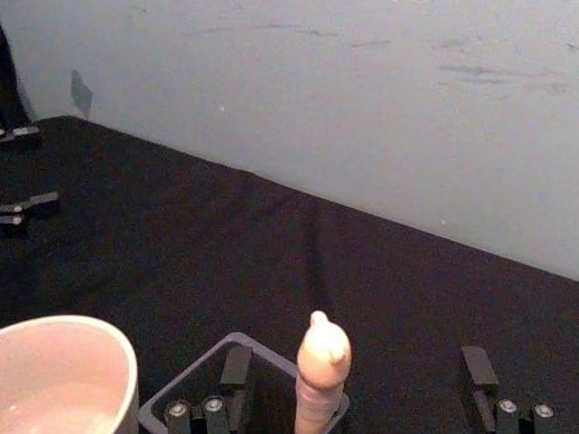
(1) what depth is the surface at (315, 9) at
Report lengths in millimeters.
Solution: Estimated at 450 millimeters.
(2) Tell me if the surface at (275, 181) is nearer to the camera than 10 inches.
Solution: No.
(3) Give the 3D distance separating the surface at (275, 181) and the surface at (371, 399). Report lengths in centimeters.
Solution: ~32.4 centimeters
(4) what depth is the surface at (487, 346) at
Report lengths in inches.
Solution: The camera is 13.9 inches from the surface at (487, 346).
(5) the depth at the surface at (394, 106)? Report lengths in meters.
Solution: I'd say 0.442 meters.
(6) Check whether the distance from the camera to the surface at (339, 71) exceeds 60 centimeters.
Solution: No.
